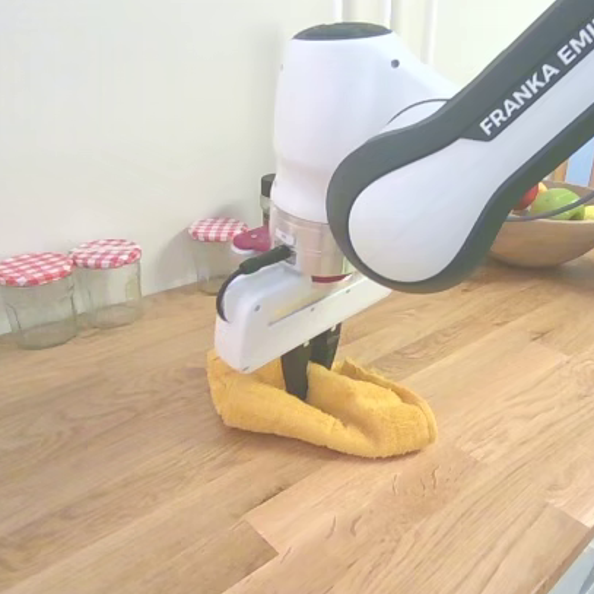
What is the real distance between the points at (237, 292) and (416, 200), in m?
0.18
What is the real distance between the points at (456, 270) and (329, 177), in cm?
13.4
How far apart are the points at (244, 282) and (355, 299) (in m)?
0.14
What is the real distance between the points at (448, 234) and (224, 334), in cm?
22.1
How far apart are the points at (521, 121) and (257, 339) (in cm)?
26.3
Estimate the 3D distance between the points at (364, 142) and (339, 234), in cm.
9.4
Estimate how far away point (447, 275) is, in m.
0.33
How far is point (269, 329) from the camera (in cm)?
45.6
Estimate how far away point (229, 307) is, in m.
0.43
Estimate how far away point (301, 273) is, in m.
0.46
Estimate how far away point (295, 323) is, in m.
0.48
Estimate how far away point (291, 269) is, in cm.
46.1
